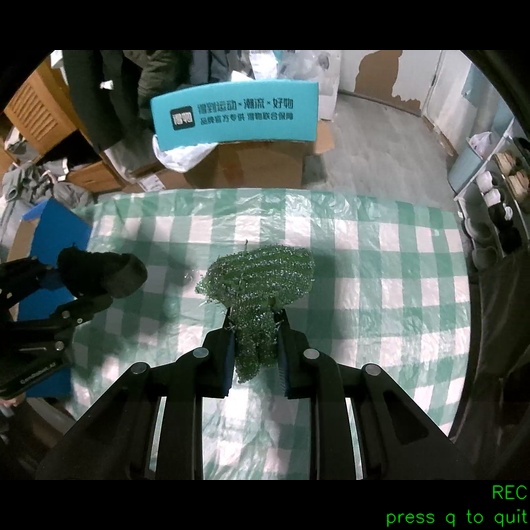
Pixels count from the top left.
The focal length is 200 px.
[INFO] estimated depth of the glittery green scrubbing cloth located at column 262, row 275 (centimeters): 10.1
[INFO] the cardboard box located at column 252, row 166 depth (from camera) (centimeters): 45.9
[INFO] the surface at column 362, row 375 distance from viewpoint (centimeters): 6.2
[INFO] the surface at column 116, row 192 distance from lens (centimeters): 78.2
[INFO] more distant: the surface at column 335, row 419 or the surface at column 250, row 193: surface at column 250, row 193
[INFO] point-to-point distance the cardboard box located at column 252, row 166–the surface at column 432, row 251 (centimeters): 42.0
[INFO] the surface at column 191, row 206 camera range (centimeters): 24.8
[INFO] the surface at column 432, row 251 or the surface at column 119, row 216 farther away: surface at column 119, row 216
